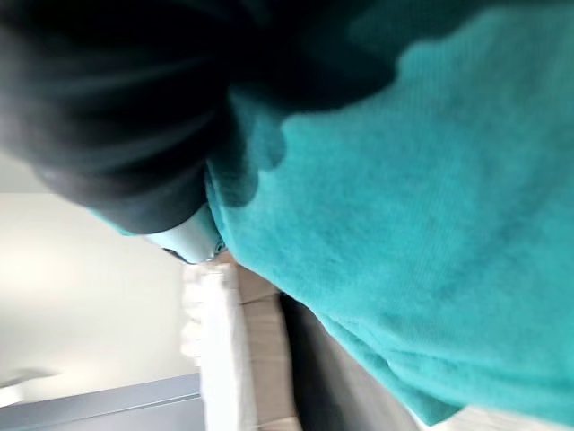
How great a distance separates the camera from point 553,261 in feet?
0.235

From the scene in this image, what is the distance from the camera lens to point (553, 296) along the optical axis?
7.4cm

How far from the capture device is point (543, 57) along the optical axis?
0.212 ft

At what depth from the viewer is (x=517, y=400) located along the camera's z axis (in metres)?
0.092

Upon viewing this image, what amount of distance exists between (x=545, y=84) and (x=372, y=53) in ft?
0.194

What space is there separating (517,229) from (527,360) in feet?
0.135

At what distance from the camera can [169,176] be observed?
0.088 m

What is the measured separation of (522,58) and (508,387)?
0.102 meters

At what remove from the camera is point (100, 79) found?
61 mm

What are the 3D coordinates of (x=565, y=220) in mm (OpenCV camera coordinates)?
(91, -2, 85)

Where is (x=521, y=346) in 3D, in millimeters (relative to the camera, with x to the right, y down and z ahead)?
(74, 37, 82)

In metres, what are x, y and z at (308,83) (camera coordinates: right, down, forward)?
(0.009, -0.042, 0.079)

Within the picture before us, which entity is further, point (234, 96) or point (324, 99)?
point (234, 96)

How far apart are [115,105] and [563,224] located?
0.131 m

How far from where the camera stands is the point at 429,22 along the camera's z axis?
6.3 cm

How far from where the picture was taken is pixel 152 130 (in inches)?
2.95

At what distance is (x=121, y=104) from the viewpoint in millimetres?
67
